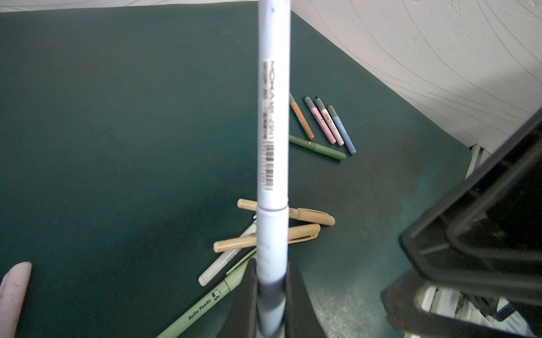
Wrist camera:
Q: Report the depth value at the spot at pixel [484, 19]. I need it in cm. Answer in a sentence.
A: Relative to the camera, the spot at pixel [484, 19] sits at a depth of 39.7 centimeters.
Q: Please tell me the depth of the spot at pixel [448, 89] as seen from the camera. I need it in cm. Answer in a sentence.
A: From the lens, the spot at pixel [448, 89] is about 48.1 centimeters away.
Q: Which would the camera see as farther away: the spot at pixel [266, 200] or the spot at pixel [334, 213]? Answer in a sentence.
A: Between the spot at pixel [266, 200] and the spot at pixel [334, 213], the one lying at greater depth is the spot at pixel [334, 213].
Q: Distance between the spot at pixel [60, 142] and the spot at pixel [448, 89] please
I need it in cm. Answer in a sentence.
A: distance from the spot at pixel [60, 142] to the spot at pixel [448, 89] is roughly 77.3 centimeters
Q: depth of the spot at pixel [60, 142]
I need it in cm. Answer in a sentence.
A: The camera sees the spot at pixel [60, 142] at a depth of 23.4 centimeters.
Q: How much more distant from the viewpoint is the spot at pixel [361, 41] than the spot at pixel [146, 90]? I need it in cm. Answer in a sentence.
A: The distance from the camera to the spot at pixel [361, 41] exceeds that to the spot at pixel [146, 90] by 26.8 centimeters.
